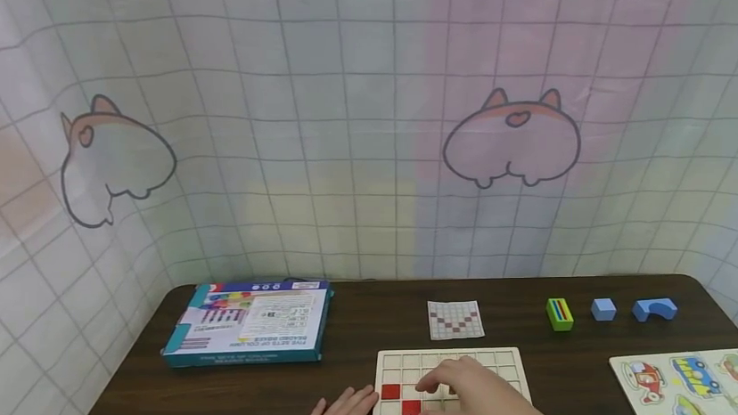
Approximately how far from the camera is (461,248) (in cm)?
80.8

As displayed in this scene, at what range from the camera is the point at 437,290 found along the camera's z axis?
82.9cm

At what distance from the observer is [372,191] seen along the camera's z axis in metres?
0.75

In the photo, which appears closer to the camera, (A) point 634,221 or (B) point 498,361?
(B) point 498,361

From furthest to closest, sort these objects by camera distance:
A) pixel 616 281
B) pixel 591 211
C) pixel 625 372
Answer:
pixel 616 281
pixel 591 211
pixel 625 372

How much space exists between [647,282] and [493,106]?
1.709ft

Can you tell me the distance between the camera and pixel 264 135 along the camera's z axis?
704 mm

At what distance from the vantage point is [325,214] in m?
0.79

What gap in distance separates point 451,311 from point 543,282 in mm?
208

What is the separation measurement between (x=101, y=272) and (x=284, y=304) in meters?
0.26

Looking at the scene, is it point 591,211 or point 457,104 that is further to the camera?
point 591,211

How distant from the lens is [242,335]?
715mm

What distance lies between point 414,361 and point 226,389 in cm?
27.8

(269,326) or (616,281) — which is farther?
(616,281)

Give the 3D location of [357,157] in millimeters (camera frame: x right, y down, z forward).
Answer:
(-14, -86, 713)

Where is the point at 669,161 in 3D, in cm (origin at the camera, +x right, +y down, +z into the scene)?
(49.1, -8.6, 67.0)

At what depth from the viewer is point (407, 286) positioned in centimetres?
85.3

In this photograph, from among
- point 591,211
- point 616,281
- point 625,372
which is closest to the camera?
point 625,372

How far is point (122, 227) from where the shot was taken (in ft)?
2.40

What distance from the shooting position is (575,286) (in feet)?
2.63

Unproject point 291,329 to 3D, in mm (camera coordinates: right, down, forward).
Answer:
(-122, 217, 718)

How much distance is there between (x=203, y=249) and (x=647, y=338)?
80.3cm

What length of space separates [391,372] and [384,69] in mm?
485
